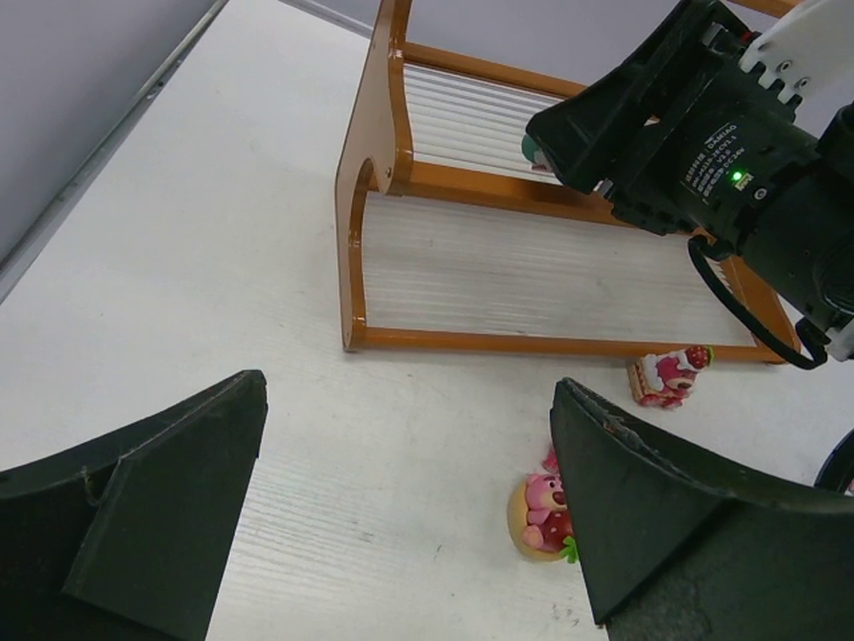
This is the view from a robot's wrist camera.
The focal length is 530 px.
<question>left shift needed to align gripper with the green light near column 737, row 175? Answer in JSON.</question>
<answer>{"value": false}</answer>
<question>Quick check: fingertips to the green light near column 737, row 175, along the approach axis, how far (centimeters)? Answer in JSON.</question>
<answer>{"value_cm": 11.1}</answer>
